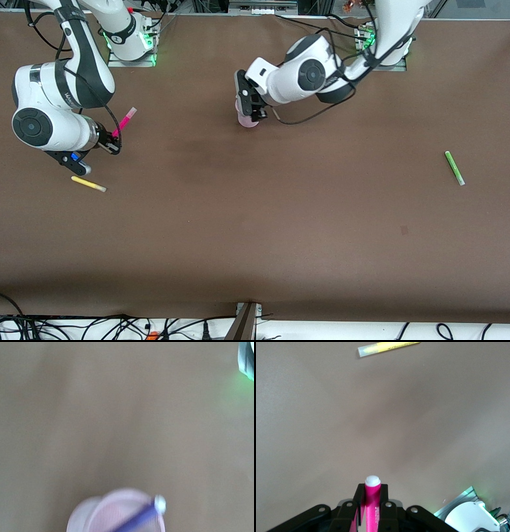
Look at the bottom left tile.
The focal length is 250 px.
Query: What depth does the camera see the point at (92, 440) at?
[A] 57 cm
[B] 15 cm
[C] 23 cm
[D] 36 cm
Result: [D] 36 cm
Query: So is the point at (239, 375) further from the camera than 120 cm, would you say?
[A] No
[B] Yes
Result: [A] No
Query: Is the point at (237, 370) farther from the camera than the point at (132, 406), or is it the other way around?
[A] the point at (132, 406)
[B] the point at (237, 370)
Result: [B] the point at (237, 370)
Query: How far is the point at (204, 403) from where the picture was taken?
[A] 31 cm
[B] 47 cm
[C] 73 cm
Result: [B] 47 cm
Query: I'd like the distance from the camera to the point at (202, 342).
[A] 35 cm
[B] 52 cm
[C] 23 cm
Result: [B] 52 cm
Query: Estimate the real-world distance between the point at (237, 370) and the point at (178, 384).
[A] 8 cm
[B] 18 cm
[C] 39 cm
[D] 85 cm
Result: [B] 18 cm
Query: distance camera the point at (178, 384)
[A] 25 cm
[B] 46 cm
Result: [B] 46 cm
